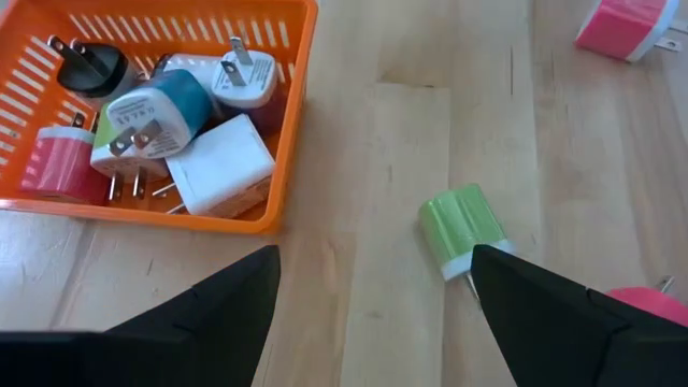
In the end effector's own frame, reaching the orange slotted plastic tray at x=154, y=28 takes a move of 0.109m to the left, 0.076m up and 0.098m forward.
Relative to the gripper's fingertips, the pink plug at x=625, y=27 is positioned 0.135m to the right, 0.077m up and 0.103m forward.
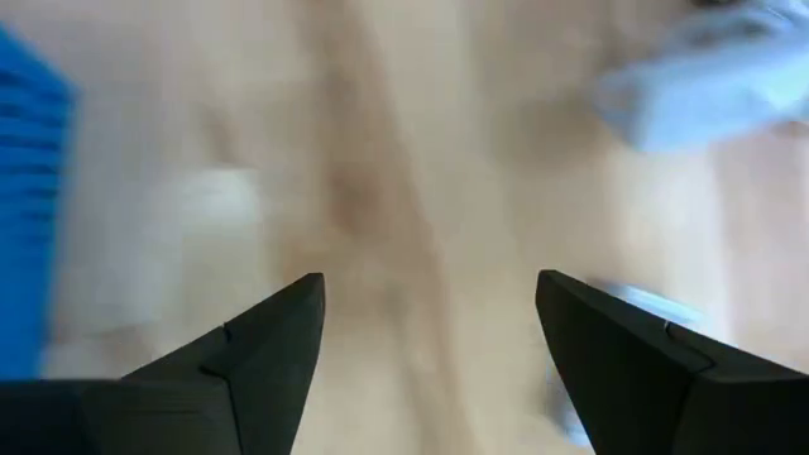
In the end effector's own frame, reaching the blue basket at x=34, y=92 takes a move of 0.117m to the left, 0.049m up and 0.028m forward.
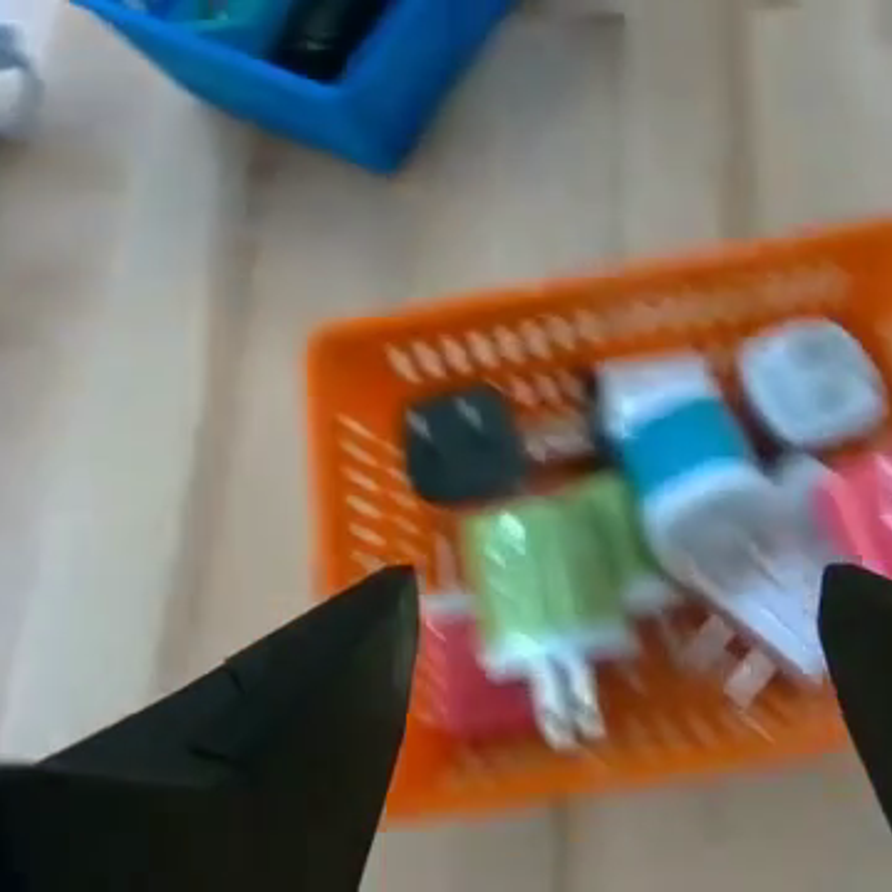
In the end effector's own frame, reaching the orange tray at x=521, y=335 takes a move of 0.018m to the left, 0.015m up and 0.102m forward.
